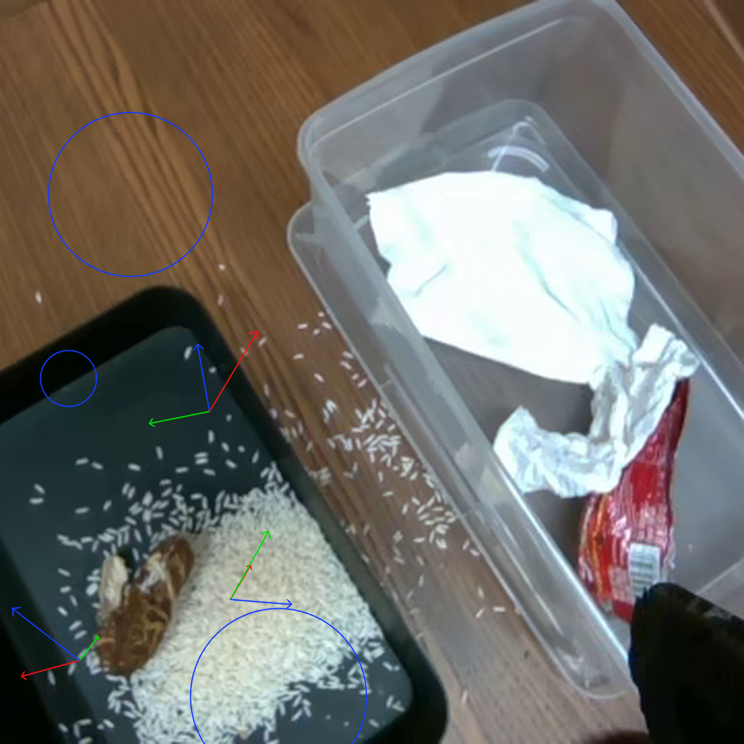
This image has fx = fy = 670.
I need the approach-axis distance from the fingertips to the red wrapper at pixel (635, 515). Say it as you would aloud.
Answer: Twenty-two centimetres
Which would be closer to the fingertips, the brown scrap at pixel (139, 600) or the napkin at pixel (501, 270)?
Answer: The brown scrap
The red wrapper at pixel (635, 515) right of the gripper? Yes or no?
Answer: Yes
